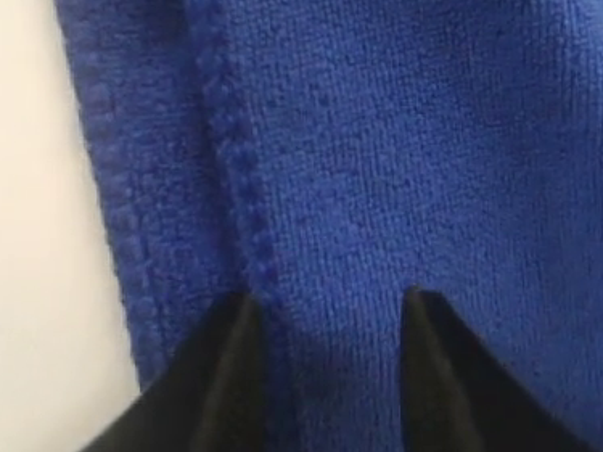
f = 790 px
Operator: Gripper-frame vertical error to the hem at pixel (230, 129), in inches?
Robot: The up/down offset of the hem at pixel (230, 129) from the tool axis, in the gripper frame, is 1.2 in up.
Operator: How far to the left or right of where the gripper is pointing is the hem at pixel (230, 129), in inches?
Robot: My estimate is 0.6 in to the left.
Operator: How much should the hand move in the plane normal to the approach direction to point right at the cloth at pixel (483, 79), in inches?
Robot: Move the gripper 1.0 in to the right and 1.4 in up.
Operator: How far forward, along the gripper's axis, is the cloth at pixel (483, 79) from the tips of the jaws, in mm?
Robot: Still 27 mm.
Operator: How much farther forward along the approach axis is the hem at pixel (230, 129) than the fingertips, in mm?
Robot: Roughly 13 mm.
